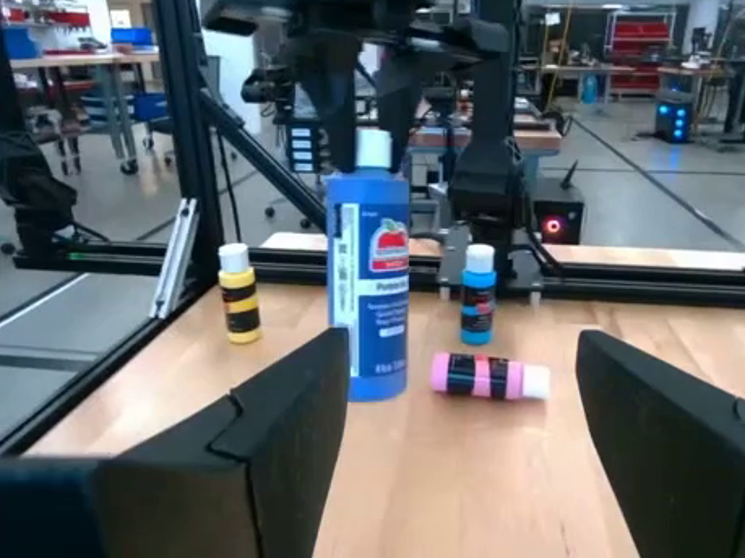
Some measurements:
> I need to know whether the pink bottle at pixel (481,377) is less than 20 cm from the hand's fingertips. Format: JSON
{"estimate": false}
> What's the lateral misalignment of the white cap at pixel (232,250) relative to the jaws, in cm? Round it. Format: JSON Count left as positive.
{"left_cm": 19}
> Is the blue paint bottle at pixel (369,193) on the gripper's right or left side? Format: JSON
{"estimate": "left"}
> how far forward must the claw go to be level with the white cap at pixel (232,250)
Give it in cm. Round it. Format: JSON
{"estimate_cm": 39}
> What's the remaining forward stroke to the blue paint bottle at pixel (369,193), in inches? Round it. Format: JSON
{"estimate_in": 8}
